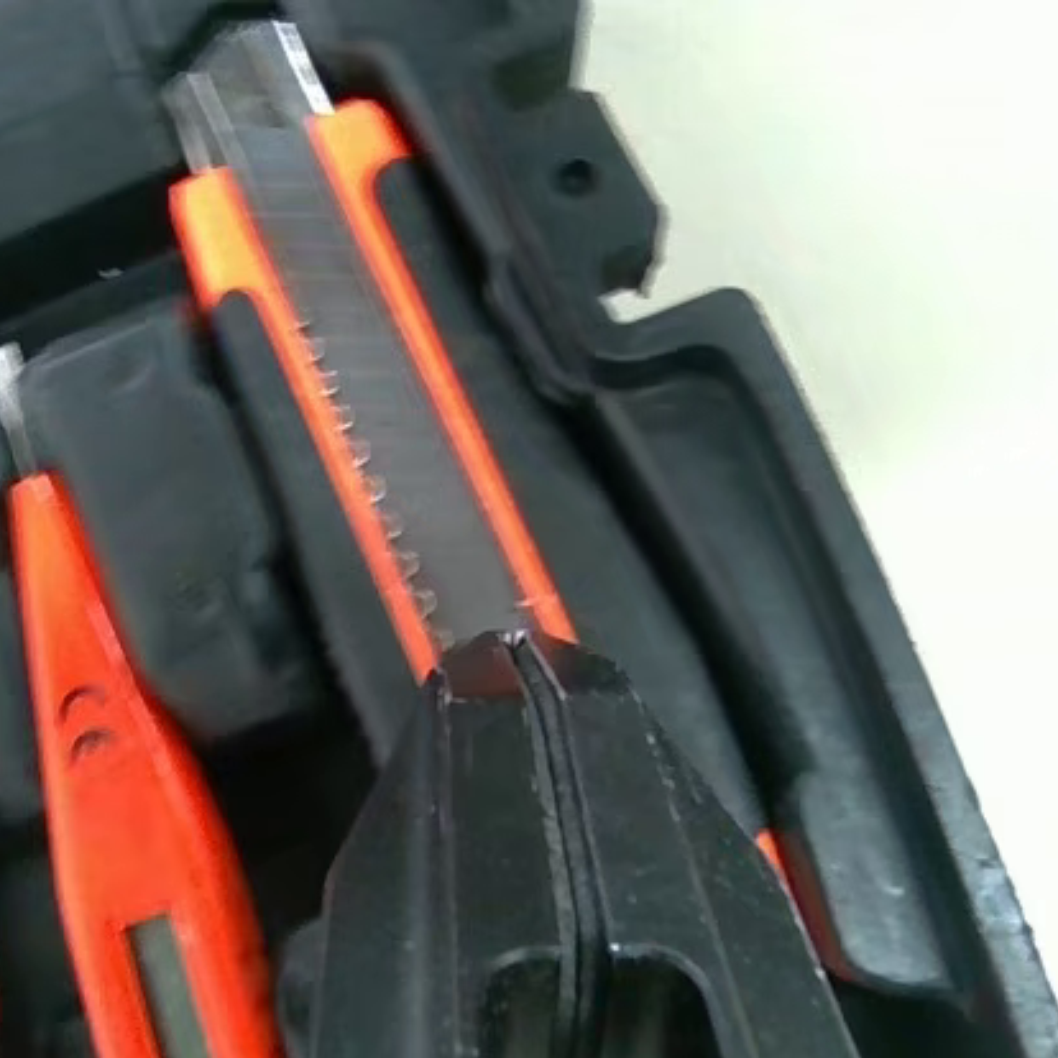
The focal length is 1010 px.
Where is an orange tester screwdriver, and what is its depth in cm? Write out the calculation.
Location: (144, 862)
Edges: (45, 791), (189, 755)
Size in the image = √((189 − 45)² + (791 − 755)²) = 148 px
Physical size ≈ 1.5 cm
Distance from the camera = focal length × physical size ÷ size in the image = 1010 × 1.5 ÷ 148 = 10.2 cm
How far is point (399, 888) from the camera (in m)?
0.064
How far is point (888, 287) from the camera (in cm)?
12.1
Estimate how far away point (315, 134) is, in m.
0.117
